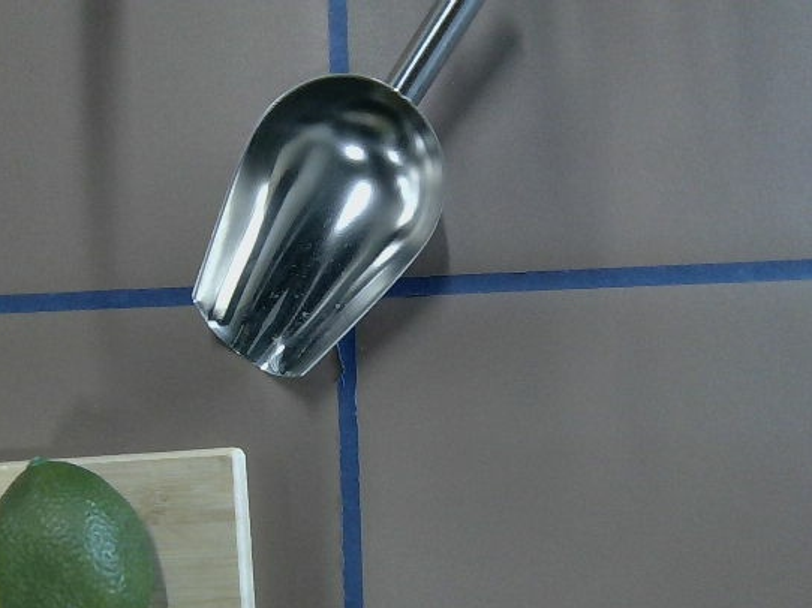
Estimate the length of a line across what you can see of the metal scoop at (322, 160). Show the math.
Physical size ~ 9.6 cm
Edge pixels: (256, 127), (438, 218)
Apparent size = sqrt((438 - 256)**2 + (218 - 127)**2) = 203 px
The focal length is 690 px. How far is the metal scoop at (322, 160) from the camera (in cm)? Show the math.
Distance from the camera = focal length * physical size / apparent size = 690 * 9.6 / 203 = 32.6 cm
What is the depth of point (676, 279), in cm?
34.9
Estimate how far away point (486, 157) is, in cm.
35.8
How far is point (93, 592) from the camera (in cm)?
29.0
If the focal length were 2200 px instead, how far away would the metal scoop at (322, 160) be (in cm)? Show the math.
Distance from the camera = focal length * physical size / apparent size = 2200 * 9.6 / 203 = 104.0 cm
